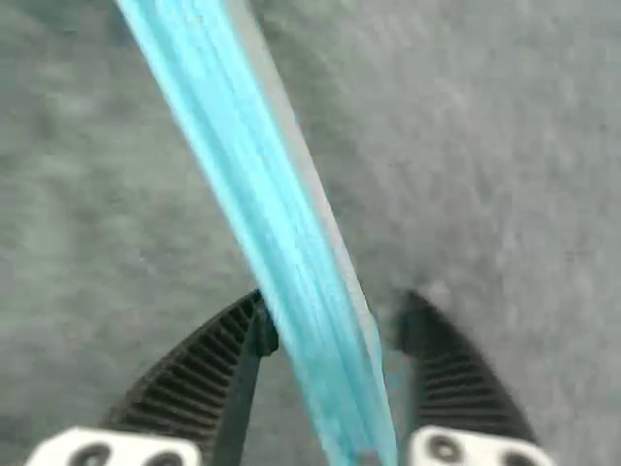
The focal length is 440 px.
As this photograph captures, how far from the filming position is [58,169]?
0.190m

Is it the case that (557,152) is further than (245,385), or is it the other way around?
(557,152)

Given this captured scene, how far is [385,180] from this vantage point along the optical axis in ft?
0.768

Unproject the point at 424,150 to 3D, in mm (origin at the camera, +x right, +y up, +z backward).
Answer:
(57, 45, -240)

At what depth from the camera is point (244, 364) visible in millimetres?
99

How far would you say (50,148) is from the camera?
0.189 m

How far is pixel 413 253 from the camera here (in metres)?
0.238

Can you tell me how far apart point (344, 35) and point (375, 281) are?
0.421 feet

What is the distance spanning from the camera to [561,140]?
26.5 cm

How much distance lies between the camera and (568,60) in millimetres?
267

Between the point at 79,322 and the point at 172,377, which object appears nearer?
the point at 172,377

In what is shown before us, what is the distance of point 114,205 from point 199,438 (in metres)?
0.148

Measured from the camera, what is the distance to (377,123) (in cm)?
23.2

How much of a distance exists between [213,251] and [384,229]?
0.294 feet

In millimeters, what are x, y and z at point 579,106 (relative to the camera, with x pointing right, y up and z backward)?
(159, 78, -269)

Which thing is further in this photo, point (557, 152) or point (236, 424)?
point (557, 152)
